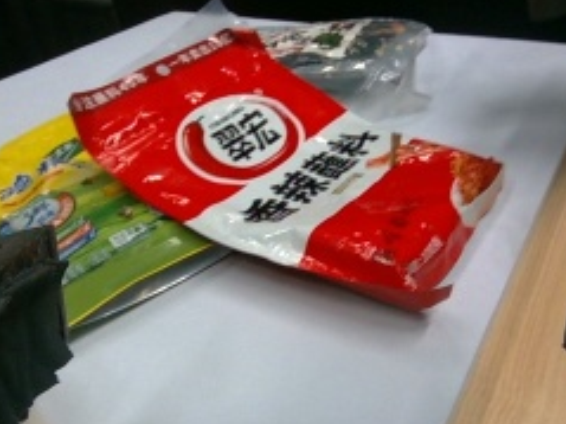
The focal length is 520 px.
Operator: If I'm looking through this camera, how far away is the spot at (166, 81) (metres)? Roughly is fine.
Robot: 0.31 metres.
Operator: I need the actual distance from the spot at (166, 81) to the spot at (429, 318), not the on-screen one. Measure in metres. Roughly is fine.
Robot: 0.21 metres.
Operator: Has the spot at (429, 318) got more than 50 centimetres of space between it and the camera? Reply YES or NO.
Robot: NO.
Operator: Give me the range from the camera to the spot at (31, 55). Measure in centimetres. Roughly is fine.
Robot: 223 centimetres.
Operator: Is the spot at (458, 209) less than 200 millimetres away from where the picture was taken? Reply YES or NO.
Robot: NO.
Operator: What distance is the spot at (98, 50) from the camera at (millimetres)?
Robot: 560 millimetres.
